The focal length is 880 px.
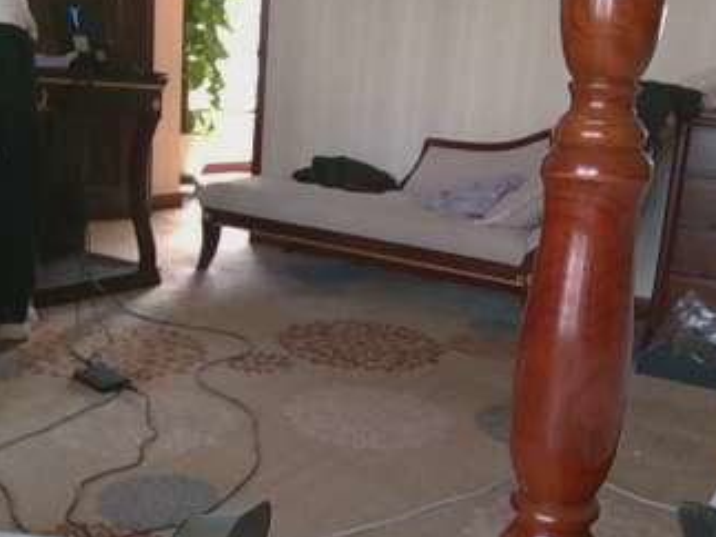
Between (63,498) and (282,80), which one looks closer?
(63,498)

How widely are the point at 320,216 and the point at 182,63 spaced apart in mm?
2223

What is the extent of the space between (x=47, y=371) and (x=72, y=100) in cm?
111.4

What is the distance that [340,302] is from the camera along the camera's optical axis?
137.38 inches

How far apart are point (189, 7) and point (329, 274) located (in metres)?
2.37

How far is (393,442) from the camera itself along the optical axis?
2.17 meters

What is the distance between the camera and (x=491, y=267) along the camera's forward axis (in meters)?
3.17

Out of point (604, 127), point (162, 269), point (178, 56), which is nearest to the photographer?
point (604, 127)

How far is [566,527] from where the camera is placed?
73.1 cm

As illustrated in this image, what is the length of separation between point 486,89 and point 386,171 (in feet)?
2.02

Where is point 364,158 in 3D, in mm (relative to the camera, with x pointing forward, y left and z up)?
(4218, -40, 517)

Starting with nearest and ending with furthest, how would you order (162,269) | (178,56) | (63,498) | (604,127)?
(604,127) → (63,498) → (162,269) → (178,56)

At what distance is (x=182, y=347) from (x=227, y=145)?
3157mm

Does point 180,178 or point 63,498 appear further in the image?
point 180,178

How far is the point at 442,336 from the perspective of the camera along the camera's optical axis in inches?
123.91

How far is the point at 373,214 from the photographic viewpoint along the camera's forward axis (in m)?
3.40

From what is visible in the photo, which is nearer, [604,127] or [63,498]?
[604,127]

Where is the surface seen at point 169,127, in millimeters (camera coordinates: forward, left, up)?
(5215, 1080, 807)

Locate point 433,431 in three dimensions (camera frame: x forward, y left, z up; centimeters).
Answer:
(227.5, -20.0, -43.0)

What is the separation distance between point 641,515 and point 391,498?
569 millimetres

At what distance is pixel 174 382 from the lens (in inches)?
96.78

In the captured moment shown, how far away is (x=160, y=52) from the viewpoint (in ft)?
16.41

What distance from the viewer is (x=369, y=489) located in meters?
1.92
